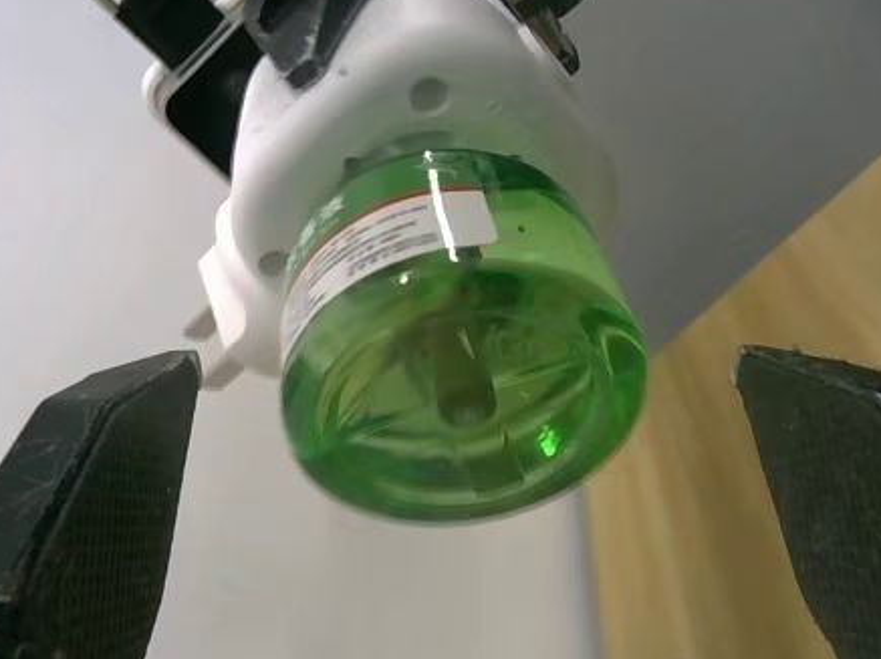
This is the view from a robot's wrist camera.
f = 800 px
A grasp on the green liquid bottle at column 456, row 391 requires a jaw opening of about 0.04 m.
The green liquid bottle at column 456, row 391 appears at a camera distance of 0.10 m.
